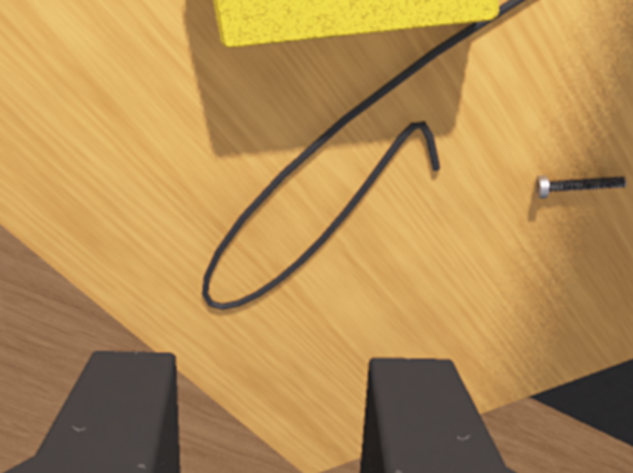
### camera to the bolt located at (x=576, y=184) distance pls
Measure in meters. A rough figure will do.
0.44 m

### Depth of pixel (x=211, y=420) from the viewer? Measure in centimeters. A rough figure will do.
171 cm

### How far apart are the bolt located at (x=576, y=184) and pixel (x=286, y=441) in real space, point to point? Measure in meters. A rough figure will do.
0.27 m

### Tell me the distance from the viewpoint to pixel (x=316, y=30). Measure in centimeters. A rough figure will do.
35 cm

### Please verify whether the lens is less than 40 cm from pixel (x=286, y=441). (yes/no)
No

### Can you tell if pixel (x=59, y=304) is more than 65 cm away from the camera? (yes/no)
Yes

